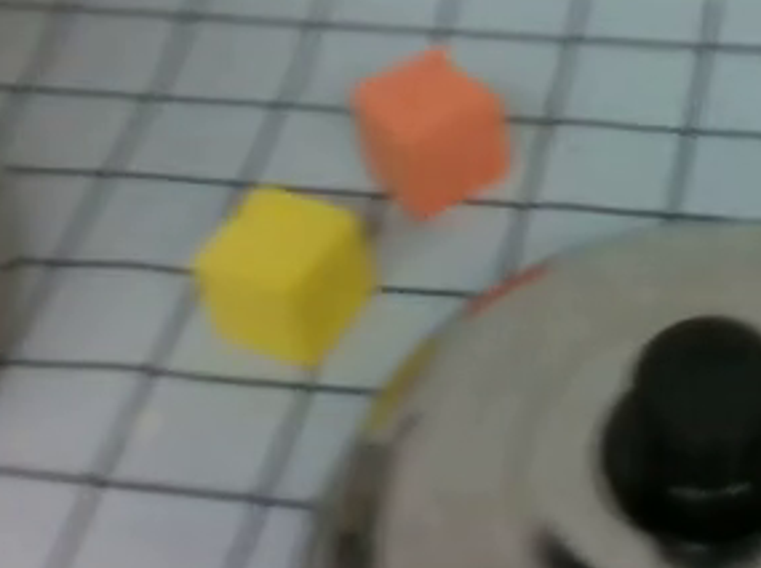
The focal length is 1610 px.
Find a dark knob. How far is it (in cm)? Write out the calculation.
Pixel: (711, 452)
Edges: (655, 340), (755, 541)
Apparent span = √((755 − 655)² + (541 − 340)²) = 225 px
Physical span ≈ 5.2 cm
Depth = focal length × physical span / apparent span = 1610 × 5.2 / 225 = 37.2 cm
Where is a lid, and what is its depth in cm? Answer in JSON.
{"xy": [722, 526], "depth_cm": 37.5}
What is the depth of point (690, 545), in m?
0.374
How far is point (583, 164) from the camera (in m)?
0.536
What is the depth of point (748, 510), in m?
0.376
